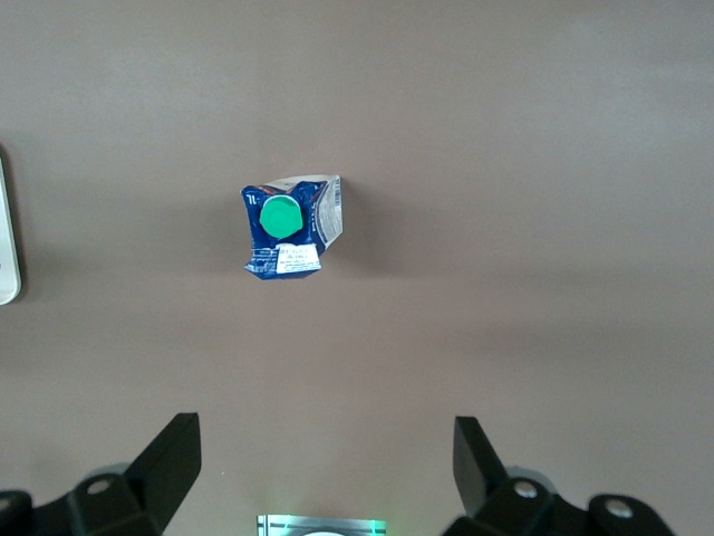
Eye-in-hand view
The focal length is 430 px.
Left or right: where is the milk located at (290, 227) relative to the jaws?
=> left
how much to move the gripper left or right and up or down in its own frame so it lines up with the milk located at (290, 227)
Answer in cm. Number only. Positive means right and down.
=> [-4.2, -7.2]
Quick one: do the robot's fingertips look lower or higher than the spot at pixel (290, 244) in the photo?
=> lower
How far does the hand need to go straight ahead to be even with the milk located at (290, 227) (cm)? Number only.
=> 18.6
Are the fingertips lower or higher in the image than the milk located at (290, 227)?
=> lower
